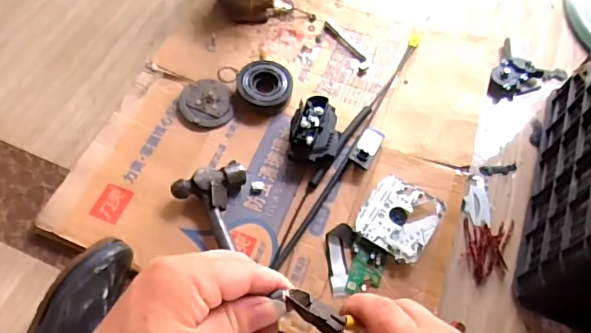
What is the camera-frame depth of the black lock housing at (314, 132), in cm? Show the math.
Edge pixels: (314, 95), (314, 162)
True size across the line of sight: about 11.7 cm
Size in pixels = 162 - 95 = 67 px
Focal length: about 470 px
Distance from the camera = focal length * true size / size in pixels = 470 * 11.7 / 67 = 82.1 cm
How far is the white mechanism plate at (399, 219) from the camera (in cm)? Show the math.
Edge pixels: (366, 200), (430, 240)
True size across the line of sight: about 12.4 cm
Size in pixels = sqrt((430 - 366)^2 + (240 - 200)^2) = 75 px
Distance from the camera = focal length * true size / size in pixels = 470 * 12.4 / 75 = 77.7 cm
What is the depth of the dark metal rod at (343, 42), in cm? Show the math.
Edge pixels: (324, 22), (366, 60)
True size across the line of sight: about 11.7 cm
Size in pixels = sqrt((366 - 324)^2 + (60 - 22)^2) = 57 px
Distance from the camera = focal length * true size / size in pixels = 470 * 11.7 / 57 = 96.5 cm
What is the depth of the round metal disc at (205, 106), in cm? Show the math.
Edge pixels: (176, 103), (232, 104)
True size across the line of sight: about 10.3 cm
Size in pixels = sqrt((232 - 176)^2 + (104 - 103)^2) = 56 px
Distance from the camera = focal length * true size / size in pixels = 470 * 10.3 / 56 = 86.4 cm
